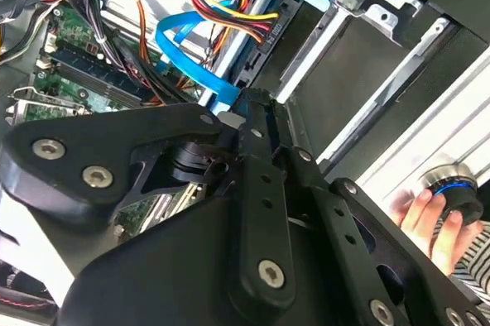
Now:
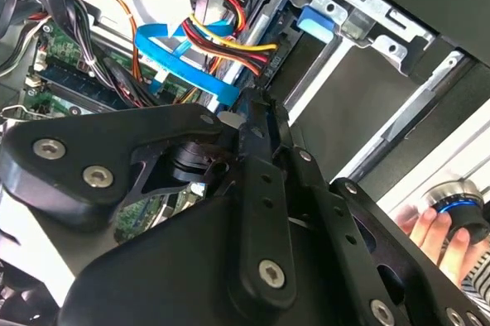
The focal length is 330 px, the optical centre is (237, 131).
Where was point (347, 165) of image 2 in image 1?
[343, 130]
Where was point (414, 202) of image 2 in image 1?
[410, 185]
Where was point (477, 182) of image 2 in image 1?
[471, 166]
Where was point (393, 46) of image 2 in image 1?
[385, 15]
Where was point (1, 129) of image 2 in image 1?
[12, 110]
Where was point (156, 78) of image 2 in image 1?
[161, 59]
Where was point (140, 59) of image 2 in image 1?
[147, 41]
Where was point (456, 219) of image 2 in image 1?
[450, 200]
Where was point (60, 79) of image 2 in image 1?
[69, 60]
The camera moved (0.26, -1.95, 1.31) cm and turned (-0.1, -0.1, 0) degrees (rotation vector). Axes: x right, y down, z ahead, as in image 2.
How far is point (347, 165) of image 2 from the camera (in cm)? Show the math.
In image 1: (343, 130)
Lens distortion: small
Without the rotation = (343, 130) rotated by (0.1, 0.1, 0) degrees = (344, 129)
Parallax in y = 129 - 165 = -36 px
Pixels from centre = 129 - 131 = -2 px
Depth = (focal length · move down - pixels from centre · move ahead) / parallax = (330 · (-1.95) - (-2) · 1.31) / (-36) = (-643.5 - (-2.62)) / (-36) = -640.88 / (-36) = 17.8 cm
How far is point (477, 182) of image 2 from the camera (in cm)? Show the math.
In image 1: (471, 166)
Lens distortion: small
Without the rotation = (471, 166) rotated by (0.1, 0.1, 0) degrees = (472, 165)
Parallax in y = 165 - 182 = -17 px
Pixels from centre = 165 - 131 = 34 px
Depth = (focal length · move down - pixels from centre · move ahead) / parallax = (330 · (-1.95) - 34 · 1.31) / (-17) = (-643.5 - 44.54) / (-17) = -688.04 / (-17) = 40.5 cm
